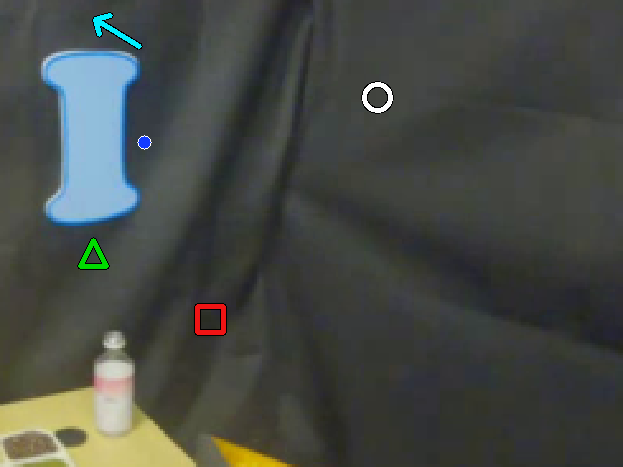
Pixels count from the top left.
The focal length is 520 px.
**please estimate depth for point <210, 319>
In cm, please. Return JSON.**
{"value_cm": 101.2}

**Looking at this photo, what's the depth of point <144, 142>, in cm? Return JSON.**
{"value_cm": 78.0}

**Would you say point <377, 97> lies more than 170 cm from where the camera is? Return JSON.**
{"value": false}

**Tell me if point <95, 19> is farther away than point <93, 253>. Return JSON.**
{"value": false}

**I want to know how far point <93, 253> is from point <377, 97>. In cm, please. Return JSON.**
{"value_cm": 58.8}

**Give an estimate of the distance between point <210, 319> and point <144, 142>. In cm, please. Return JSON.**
{"value_cm": 43.7}

